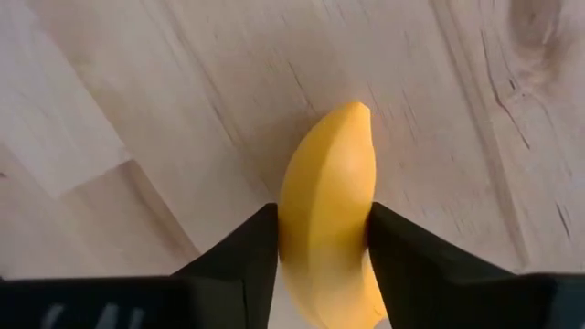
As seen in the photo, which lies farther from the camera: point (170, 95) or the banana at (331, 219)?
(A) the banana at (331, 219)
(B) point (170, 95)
(B) point (170, 95)
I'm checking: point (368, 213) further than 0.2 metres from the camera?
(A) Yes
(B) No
(B) No
